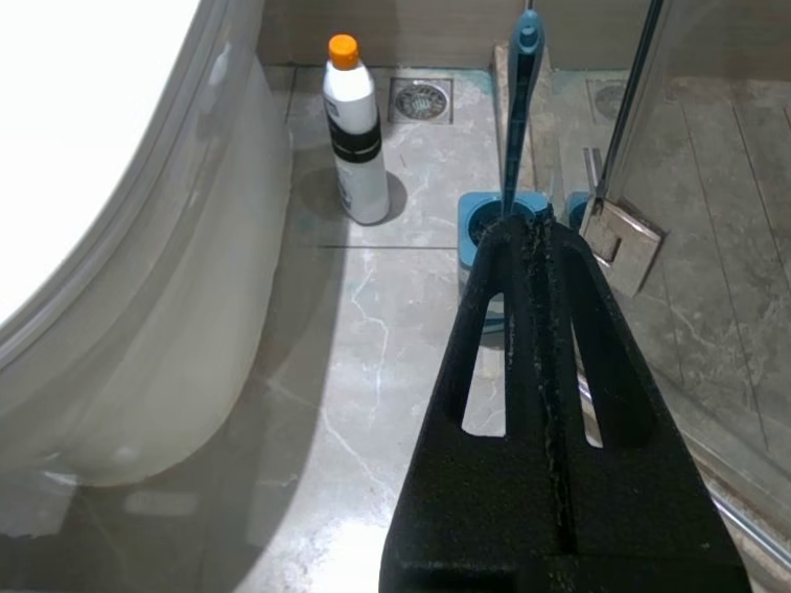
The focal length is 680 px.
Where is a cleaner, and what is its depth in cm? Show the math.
Location: (355, 136)
Edge pixels: (329, 132), (380, 125)
Size in the image = sqrt((380 - 329)^2 + (132 - 125)^2) = 51 px
Physical size: about 6.0 cm
Depth = focal length * physical size / size in the image = 680 * 6.0 / 51 = 80.0 cm
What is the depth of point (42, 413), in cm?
45.1
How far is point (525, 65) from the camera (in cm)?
51.7
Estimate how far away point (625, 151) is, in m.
0.493
